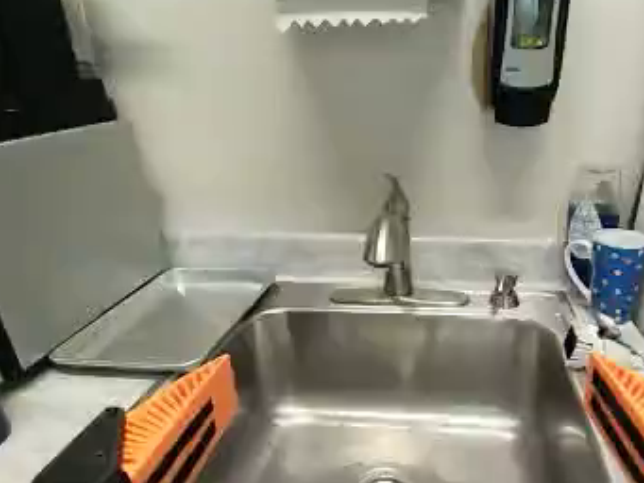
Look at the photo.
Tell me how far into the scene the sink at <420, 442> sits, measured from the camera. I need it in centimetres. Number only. 75.4
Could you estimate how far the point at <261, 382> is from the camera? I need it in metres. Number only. 0.840
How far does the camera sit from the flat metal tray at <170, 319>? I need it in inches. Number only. 33.1
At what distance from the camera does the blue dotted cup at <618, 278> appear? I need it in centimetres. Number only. 64.4
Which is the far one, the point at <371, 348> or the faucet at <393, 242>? point at <371, 348>
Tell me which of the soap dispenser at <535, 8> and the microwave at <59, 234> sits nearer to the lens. soap dispenser
